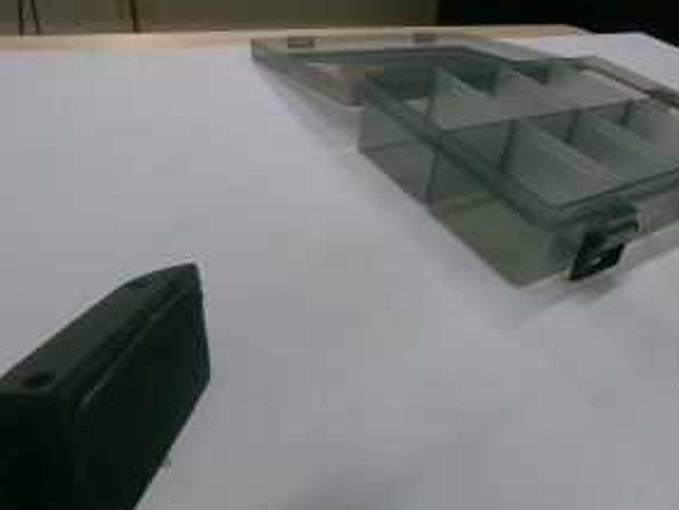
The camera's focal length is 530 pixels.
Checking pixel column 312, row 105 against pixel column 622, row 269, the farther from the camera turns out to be pixel column 312, row 105.
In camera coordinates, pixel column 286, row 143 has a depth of 11.2 inches.
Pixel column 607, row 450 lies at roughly 6.1 inches from the camera.
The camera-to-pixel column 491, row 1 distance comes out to 53.1 inches.
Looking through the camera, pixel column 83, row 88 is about 12.1 inches away.
